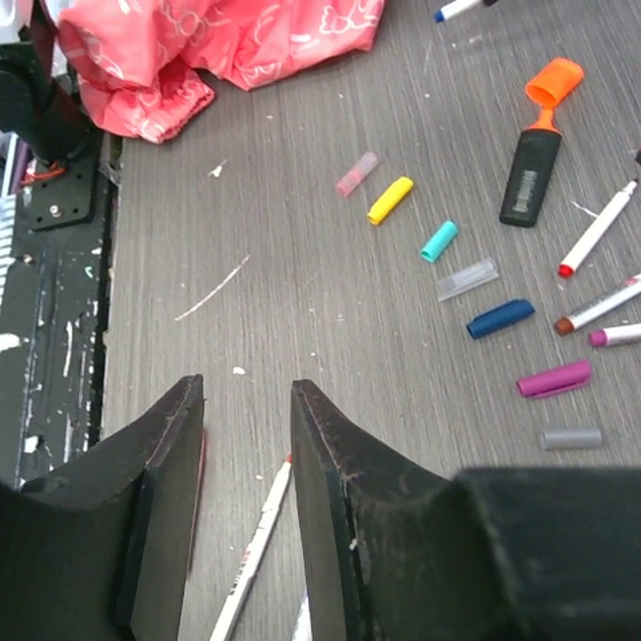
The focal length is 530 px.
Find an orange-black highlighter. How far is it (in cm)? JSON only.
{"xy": [537, 147], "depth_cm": 37.1}
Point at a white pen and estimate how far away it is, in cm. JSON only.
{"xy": [590, 237], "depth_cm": 34.7}
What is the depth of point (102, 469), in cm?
8.2
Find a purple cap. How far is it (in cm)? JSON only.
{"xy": [570, 377], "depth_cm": 31.8}
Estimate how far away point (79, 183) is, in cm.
50.2
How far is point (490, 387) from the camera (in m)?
0.338
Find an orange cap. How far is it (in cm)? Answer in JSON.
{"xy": [561, 74], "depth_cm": 38.7}
